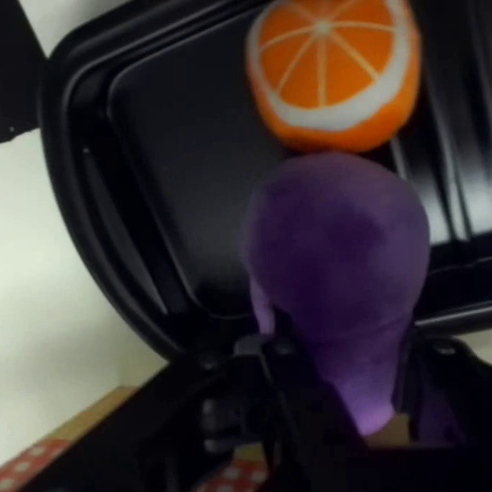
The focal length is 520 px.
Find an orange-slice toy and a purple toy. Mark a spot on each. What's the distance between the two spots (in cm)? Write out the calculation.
Orange-slice toy: pixel (334, 78), depth ≈ 14.9 cm
Purple toy: pixel (339, 242), depth ≈ 13.9 cm
Difference in the image plane ≈ 4.7 cm
Depth difference = 14.9 − 13.9 = 1.0 cm
Straight-line distance = √(difference in the image plane² + depth difference²) = √(4.7² + 1.0²) = 4.8 cm
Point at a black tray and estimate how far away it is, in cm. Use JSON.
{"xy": [196, 158], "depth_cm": 22.0}
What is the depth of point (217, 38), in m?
0.20
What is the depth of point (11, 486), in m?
0.21
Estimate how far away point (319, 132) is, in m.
0.16
